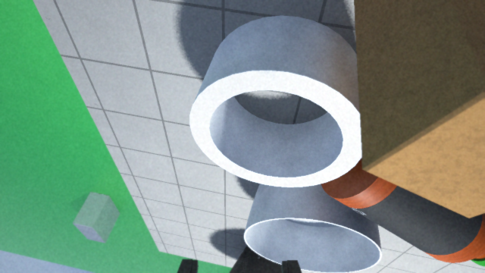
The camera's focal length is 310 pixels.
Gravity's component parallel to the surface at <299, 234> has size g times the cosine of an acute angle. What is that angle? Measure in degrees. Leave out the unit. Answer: 7
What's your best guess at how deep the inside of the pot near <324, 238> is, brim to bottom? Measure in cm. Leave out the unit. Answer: 5
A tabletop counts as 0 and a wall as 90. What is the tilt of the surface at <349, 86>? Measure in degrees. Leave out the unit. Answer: 90
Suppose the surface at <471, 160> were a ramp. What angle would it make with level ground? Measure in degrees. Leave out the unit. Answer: 0
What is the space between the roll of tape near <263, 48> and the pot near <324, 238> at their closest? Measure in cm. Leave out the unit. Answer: 4
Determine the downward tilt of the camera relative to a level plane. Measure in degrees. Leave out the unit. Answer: 38
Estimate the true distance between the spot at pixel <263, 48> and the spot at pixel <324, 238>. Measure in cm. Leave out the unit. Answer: 25
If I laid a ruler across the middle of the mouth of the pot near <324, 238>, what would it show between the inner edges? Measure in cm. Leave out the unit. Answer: 12
